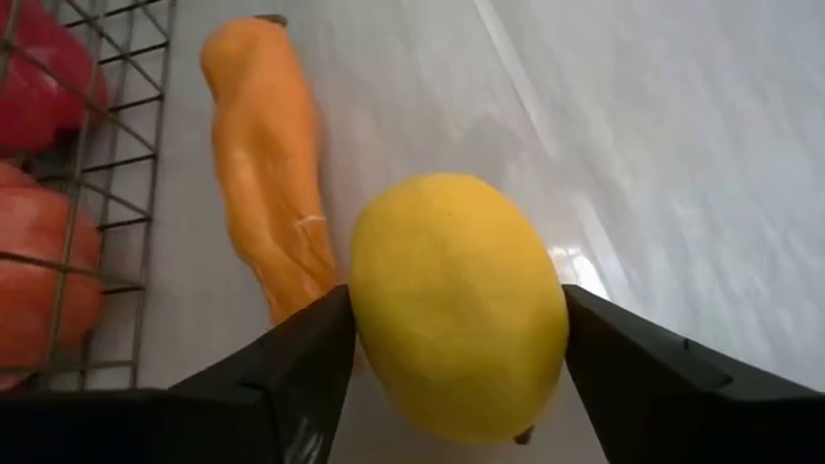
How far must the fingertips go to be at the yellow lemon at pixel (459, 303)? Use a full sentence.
The gap from the gripper tips to the yellow lemon at pixel (459, 303) is around 2.5 cm.

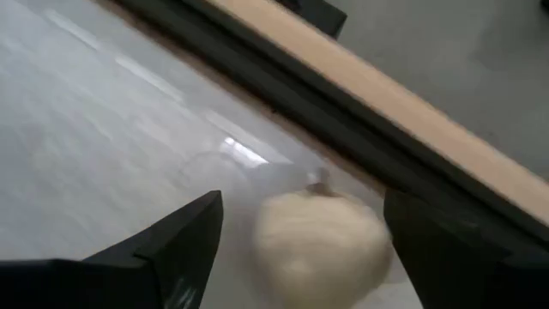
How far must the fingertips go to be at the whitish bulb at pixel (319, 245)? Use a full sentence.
The gap from the gripper tips to the whitish bulb at pixel (319, 245) is around 1.8 cm.

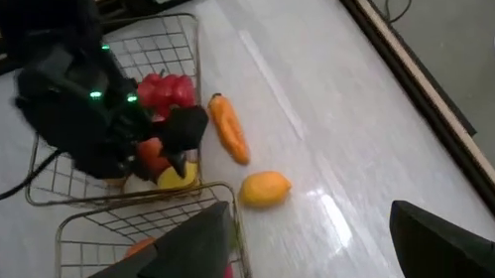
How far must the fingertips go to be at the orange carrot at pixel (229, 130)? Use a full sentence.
The gap from the gripper tips to the orange carrot at pixel (229, 130) is around 43.1 cm.

